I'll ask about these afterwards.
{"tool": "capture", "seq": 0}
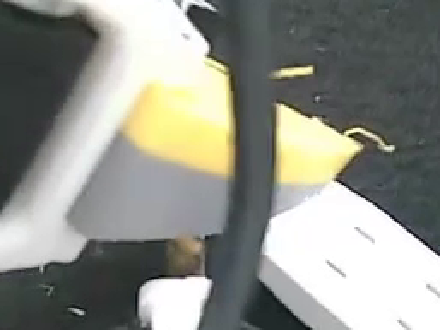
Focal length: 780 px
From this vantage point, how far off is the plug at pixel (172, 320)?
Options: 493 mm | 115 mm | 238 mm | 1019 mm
115 mm
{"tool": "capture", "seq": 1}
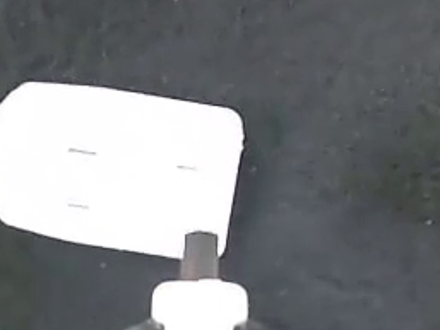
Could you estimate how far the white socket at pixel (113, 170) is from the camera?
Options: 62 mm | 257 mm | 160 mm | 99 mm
160 mm
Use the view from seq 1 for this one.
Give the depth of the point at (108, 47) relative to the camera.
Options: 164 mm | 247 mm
164 mm
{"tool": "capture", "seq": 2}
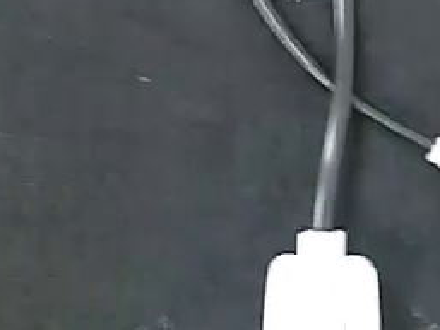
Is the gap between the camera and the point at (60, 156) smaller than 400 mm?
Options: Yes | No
Yes
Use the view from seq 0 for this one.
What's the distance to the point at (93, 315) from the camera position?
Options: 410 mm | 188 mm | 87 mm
188 mm
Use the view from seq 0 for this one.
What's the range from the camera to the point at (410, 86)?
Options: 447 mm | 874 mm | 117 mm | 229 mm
229 mm
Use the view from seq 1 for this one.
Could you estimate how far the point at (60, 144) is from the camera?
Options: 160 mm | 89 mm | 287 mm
160 mm
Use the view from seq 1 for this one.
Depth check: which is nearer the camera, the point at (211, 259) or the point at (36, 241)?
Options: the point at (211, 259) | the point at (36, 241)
the point at (211, 259)
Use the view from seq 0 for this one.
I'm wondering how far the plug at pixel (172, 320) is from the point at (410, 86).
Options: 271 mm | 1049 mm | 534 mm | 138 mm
138 mm
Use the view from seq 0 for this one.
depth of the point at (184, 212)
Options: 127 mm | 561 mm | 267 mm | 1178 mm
127 mm
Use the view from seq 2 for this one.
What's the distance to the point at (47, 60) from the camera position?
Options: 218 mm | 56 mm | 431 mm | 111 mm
218 mm
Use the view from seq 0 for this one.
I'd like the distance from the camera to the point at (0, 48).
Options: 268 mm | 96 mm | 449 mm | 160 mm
96 mm
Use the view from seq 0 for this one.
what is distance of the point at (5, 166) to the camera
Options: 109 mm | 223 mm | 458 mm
109 mm
